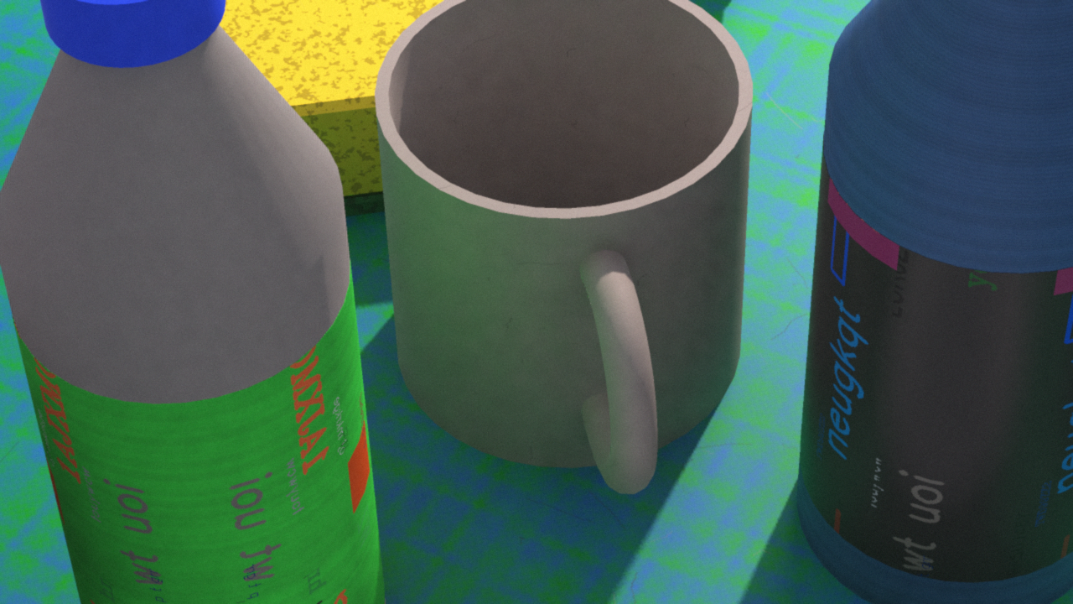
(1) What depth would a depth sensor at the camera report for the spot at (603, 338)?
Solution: Roughly 526 millimetres.
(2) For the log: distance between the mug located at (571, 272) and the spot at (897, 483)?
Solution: It comes to 81 millimetres.
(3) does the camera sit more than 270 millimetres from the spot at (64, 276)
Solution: yes
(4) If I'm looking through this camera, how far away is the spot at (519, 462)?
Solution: Maybe 588 millimetres.
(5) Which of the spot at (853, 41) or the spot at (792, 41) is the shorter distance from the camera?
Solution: the spot at (853, 41)
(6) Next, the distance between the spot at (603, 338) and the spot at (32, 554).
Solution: The distance is about 143 millimetres.
